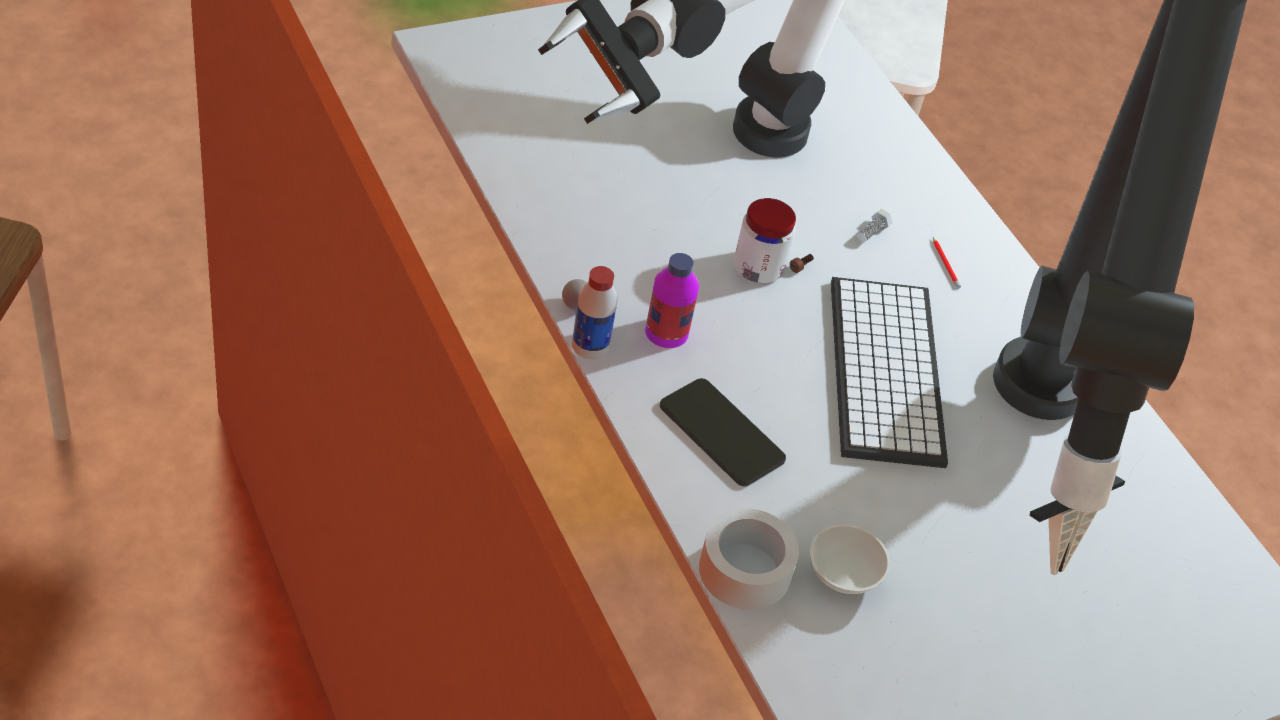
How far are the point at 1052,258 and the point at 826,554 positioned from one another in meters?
1.735

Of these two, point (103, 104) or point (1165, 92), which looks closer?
point (1165, 92)

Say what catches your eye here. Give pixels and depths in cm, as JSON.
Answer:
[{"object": "phone", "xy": [723, 432], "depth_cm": 215.4}, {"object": "bowl", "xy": [849, 559], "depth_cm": 205.4}]

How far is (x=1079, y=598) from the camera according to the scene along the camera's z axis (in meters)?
2.064

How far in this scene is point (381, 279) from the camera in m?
1.838

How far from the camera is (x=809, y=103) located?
2.485 m

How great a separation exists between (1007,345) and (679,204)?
1.583 feet

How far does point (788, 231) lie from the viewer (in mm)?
2287

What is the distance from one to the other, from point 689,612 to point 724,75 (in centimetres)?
87.8

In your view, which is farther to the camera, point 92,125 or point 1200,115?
point 92,125

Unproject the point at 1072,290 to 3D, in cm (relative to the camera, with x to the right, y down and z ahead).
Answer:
(51.6, -8.3, 212.8)

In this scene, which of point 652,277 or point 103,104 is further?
point 103,104

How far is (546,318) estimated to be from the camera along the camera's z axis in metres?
2.276

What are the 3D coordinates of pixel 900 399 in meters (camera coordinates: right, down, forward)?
(0.323, 0.049, 2.216)

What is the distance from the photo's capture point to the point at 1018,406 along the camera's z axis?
2244mm

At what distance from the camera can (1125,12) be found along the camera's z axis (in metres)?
4.237

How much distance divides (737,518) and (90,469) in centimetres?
138.1

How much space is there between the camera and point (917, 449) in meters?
2.164
